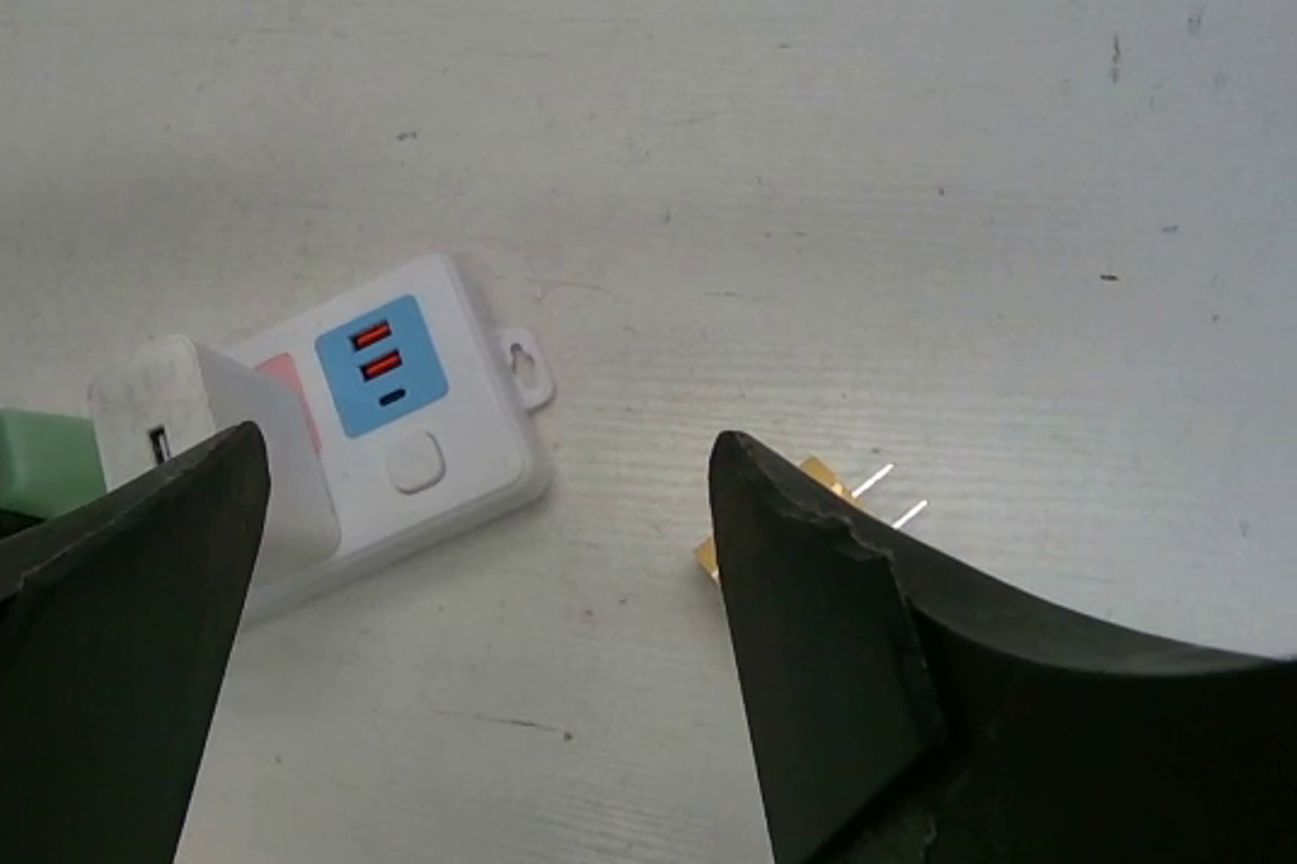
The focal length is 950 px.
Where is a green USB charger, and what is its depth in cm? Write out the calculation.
Position in the image: (27, 461)
Endpoints: (6, 509), (20, 409)
Span in the image = sqrt((20 - 6)**2 + (509 - 409)**2) = 101 px
Actual span ~ 2.6 cm
Distance from the camera = focal length * actual span / span in the image = 950 * 2.6 / 101 = 24.5 cm
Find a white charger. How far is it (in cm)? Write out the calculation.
Position in the image: (405, 419)
Endpoints: (284, 324), (386, 562)
Span in the image = sqrt((386 - 284)**2 + (562 - 324)**2) = 259 px
Actual span ~ 7.8 cm
Distance from the camera = focal length * actual span / span in the image = 950 * 7.8 / 259 = 28.6 cm
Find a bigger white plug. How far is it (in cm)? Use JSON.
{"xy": [177, 393], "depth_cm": 22.9}
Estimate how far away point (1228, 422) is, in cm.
25.1
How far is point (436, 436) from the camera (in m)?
0.27
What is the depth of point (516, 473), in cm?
26.1
